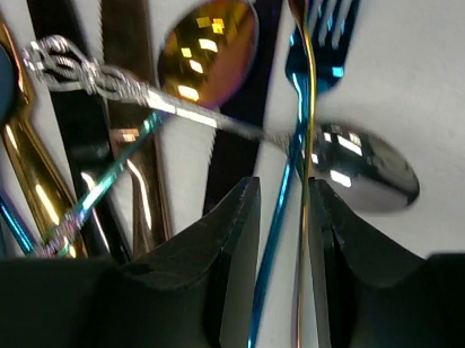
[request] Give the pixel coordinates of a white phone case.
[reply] No white phone case in this image.
[request] Give me the depth of the blue fork at pixel [322, 3]. Round it. Write numbers in words.
[reply] Eighteen centimetres.
